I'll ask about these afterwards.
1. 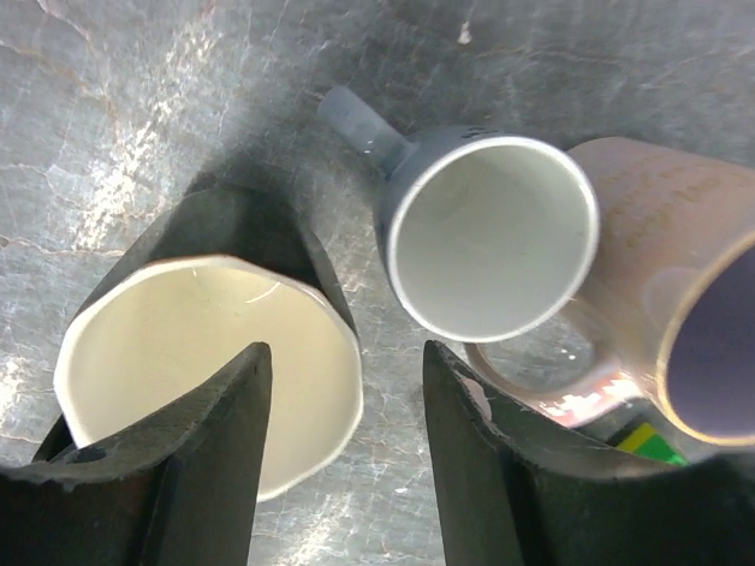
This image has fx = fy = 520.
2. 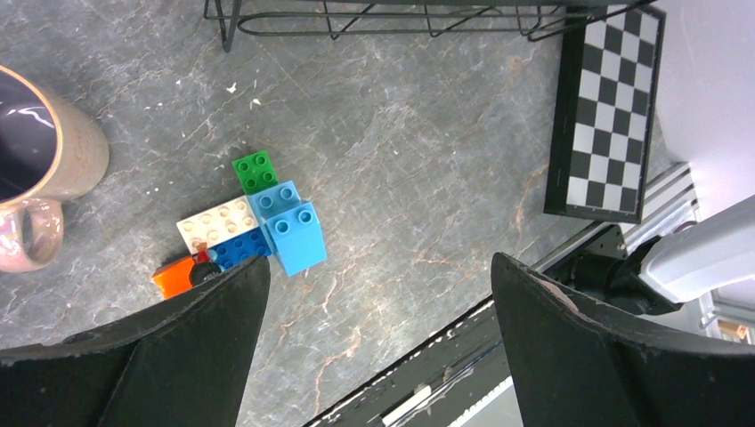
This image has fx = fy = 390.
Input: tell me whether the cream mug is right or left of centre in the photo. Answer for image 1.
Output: Right
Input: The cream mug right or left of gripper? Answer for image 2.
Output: Left
